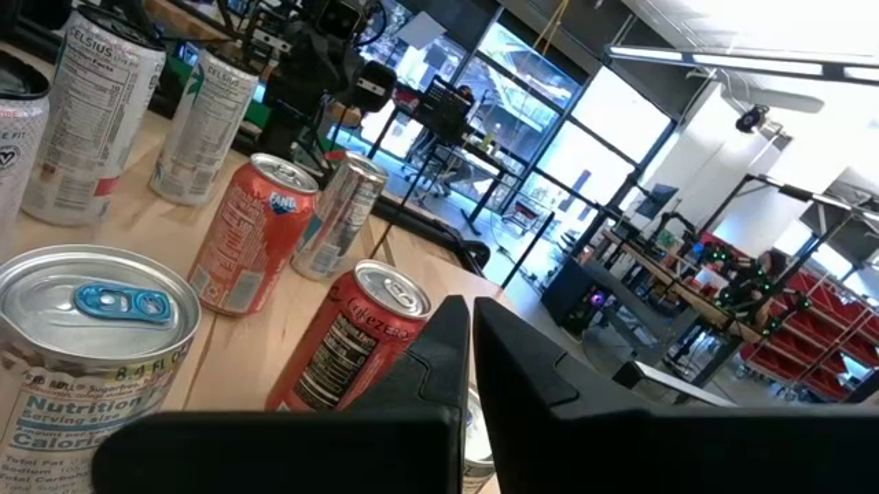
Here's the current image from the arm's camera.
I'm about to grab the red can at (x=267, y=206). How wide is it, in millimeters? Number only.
61

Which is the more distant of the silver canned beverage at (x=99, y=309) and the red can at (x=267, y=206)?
red can

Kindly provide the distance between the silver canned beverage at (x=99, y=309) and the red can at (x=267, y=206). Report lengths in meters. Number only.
0.164

